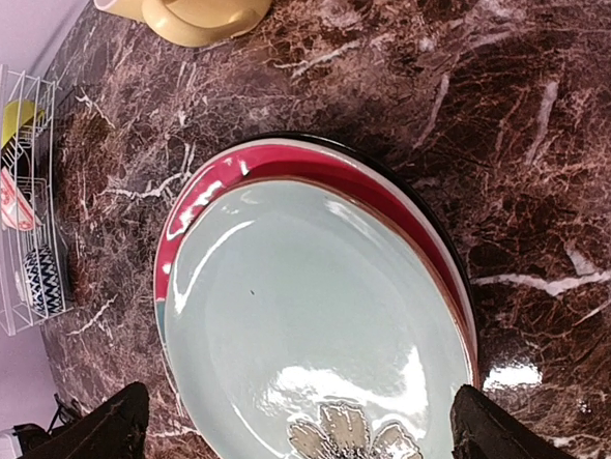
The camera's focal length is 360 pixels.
Between point column 280, row 142 and point column 85, row 74, the nearer to the camera turns out to be point column 280, row 142.
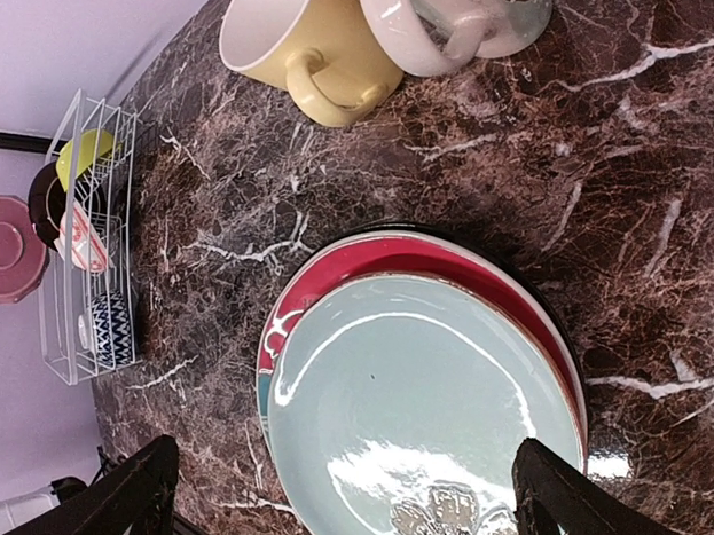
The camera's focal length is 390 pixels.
Between point column 175, row 266 and point column 510, row 6, the nearer to the camera turns out to be point column 510, row 6.
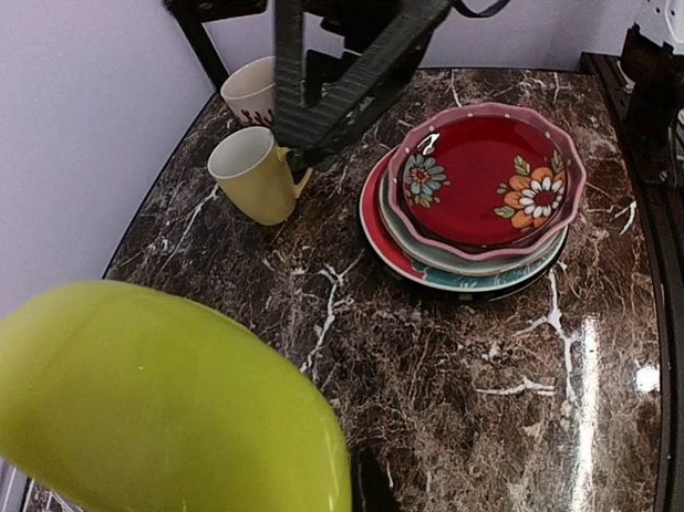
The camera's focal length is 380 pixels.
Between point column 627, row 452 and point column 260, row 469, the nearer to the camera turns out to be point column 260, row 469.
